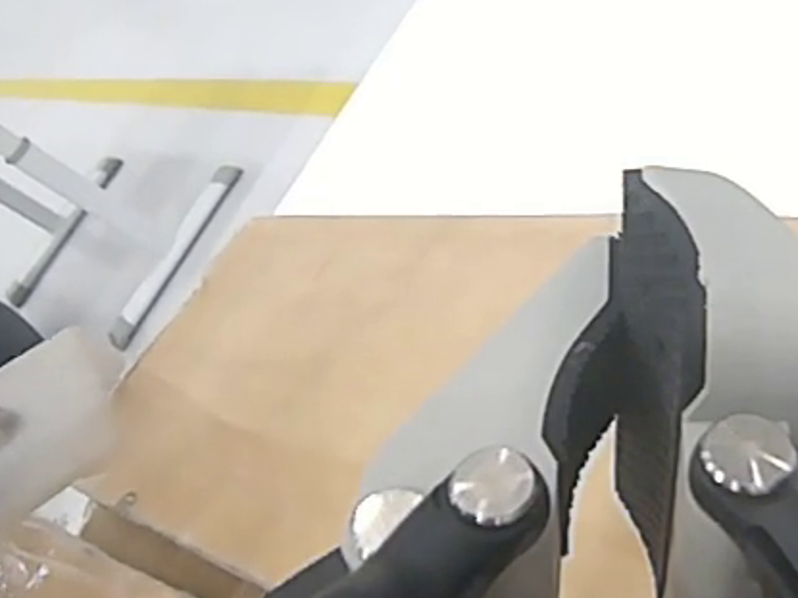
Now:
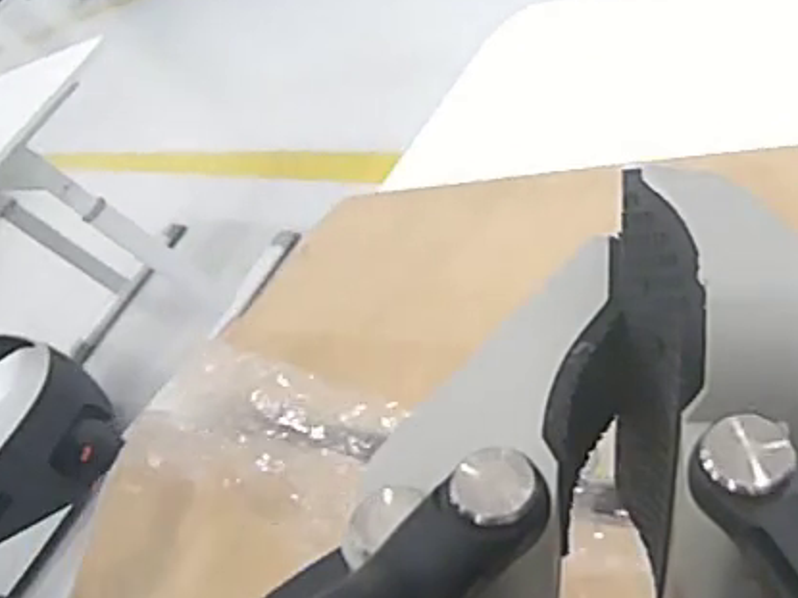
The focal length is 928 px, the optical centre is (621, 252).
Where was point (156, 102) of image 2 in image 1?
[87, 26]
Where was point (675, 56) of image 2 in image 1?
[641, 12]
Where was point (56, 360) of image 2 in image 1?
out of view
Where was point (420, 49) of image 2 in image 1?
out of view
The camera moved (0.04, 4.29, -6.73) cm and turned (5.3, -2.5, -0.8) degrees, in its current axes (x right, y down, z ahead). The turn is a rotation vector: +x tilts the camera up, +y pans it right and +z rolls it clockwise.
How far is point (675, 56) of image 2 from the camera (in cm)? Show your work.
Same point in image 1: (641, 12)
Lens distortion: small
With the camera's turn undone = (641, 12) rotated by (-5.3, 2.5, 0.8) degrees = (684, 102)
Shift in y = 102 − 56 = 46 px
Pixels from centre = 102 − 252 = -150 px
Depth = (focal length × move down − pixels from centre × move ahead) ÷ shift = (928 × 4.29 − (-150) × (-6.73)) ÷ 46 = (3981.12 − 1009.5) ÷ 46 = 2971.62 ÷ 46 = 64.6 cm
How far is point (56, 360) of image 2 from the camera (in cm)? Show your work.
Same point in image 1: out of view, so can't triangulate
Depth ≈ 203.7 cm
